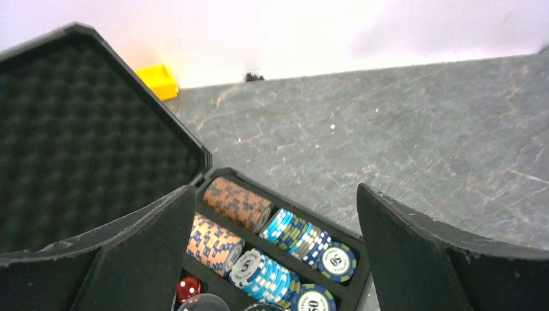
(1) distance from camera to the red die near (188, 288) (cm)?
Solution: About 24.8cm
(2) How far is pixel (201, 75) away from the red die near (188, 288) (cm)?
Solution: About 41.3cm
(3) How far from the camera would you say pixel (520, 131) is (cm)?
Solution: About 48.4cm
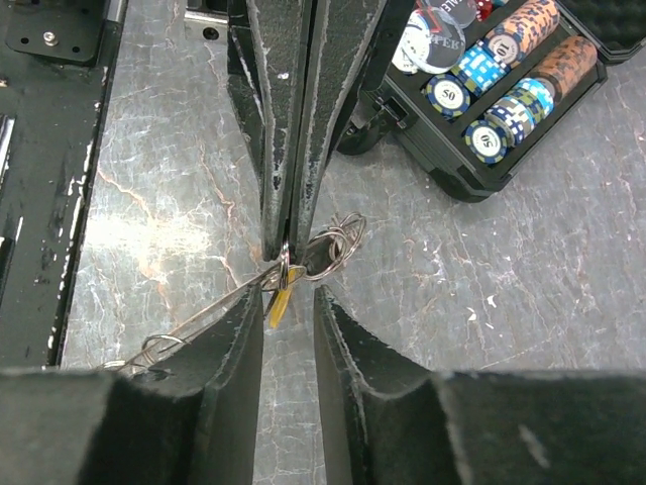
(4) distance from camera to pixel (576, 203) (cm)?
Solution: About 45.5cm
(5) How far is pixel (520, 322) away from pixel (633, 92) (cm)?
Solution: About 31.9cm
(6) How far from the camera would you say pixel (221, 180) is (cm)?
Solution: About 36.5cm
